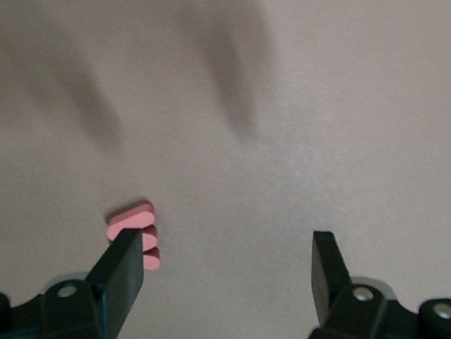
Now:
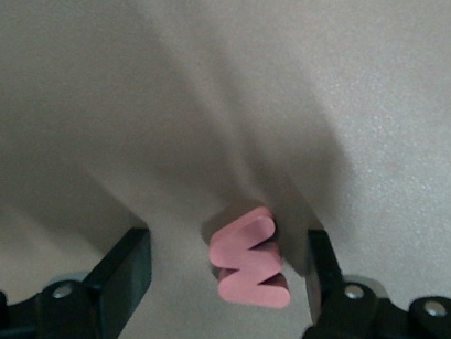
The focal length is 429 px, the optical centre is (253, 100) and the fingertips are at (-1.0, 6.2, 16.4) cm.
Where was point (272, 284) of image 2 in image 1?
[149, 254]
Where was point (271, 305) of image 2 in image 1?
[148, 268]
